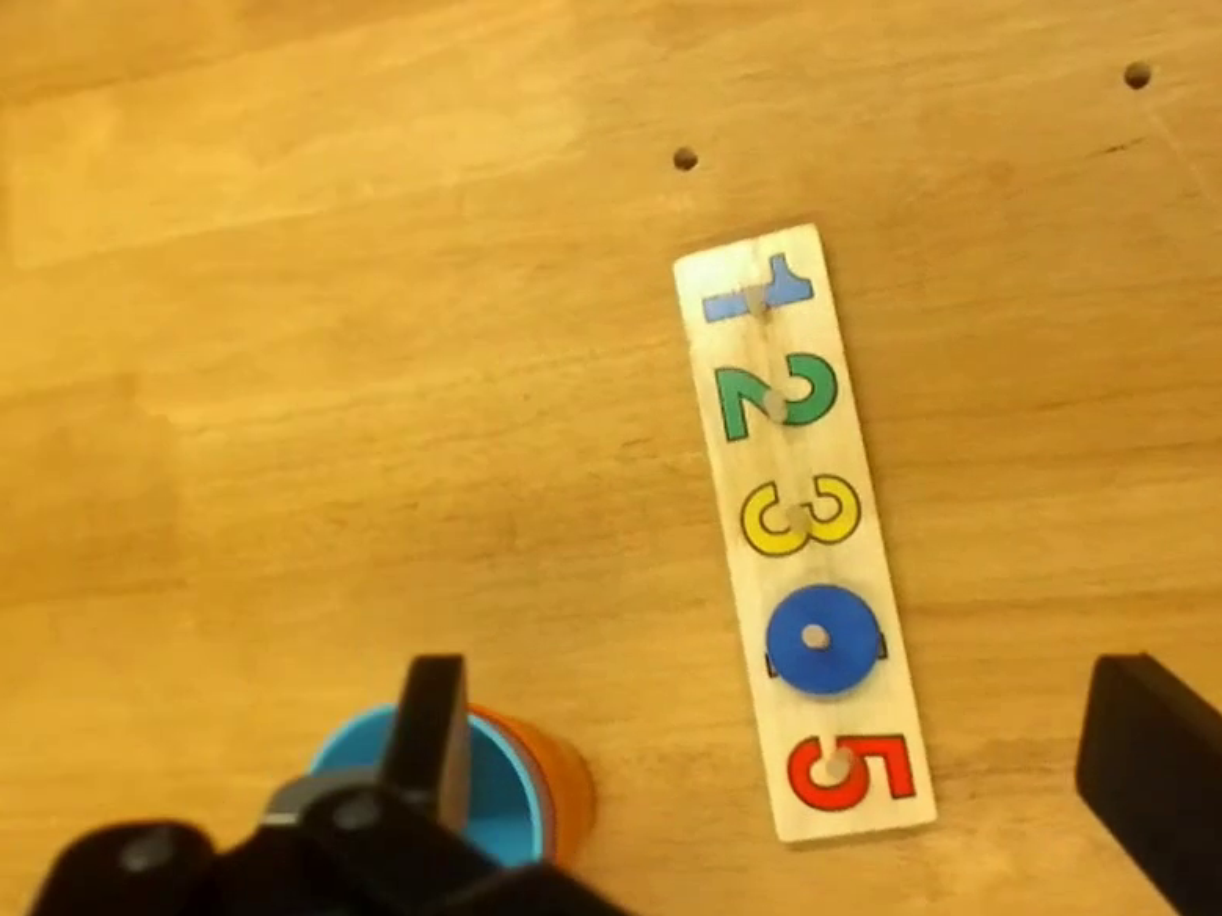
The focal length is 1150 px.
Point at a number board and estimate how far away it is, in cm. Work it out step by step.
Position in the image: (772, 381)
Opposite edges: (749, 240), (857, 832)
Size in the image = √((857 - 749)² + (832 - 240)²) = 602 px
Physical size ≈ 21.6 cm
Depth = focal length · physical size / size in the image = 1150 · 21.6 / 602 = 41.3 cm
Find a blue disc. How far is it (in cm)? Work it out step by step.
Position in the image: (829, 668)
Opposite edges: (778, 605), (867, 674)
Size in the image = √((867 - 778)² + (674 - 605)²) = 113 px
Physical size ≈ 3.8 cm
Depth = focal length · physical size / size in the image = 1150 · 3.8 / 113 = 38.7 cm
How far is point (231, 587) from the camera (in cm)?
47.8
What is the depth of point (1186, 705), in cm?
14.0
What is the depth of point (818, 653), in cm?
39.6
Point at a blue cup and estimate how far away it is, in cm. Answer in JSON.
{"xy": [507, 825], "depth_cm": 39.0}
